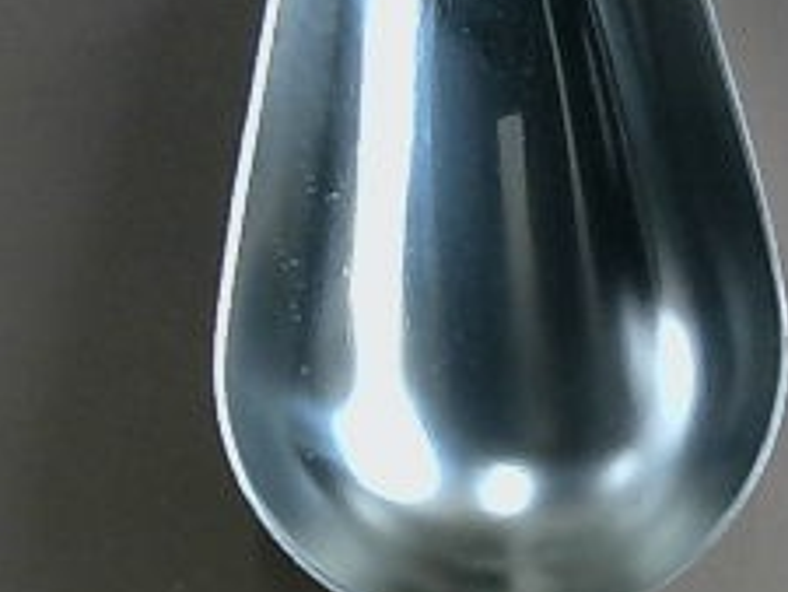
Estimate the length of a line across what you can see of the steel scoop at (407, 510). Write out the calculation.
True size ~ 8.0 cm
Opposite edges: (240, 490), (709, 548)
Apparent size = sqrt((709 - 240)**2 + (548 - 490)**2) = 473 px
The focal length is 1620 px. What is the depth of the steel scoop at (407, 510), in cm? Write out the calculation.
Distance = focal length * true size / apparent size = 1620 * 8.0 / 473 = 27.4 cm
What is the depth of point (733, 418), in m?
0.28
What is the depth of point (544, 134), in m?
0.29
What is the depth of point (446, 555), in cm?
27.6
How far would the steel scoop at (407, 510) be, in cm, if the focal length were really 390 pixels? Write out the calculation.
Distance = focal length * true size / apparent size = 390 * 8.0 / 473 = 6.6 cm
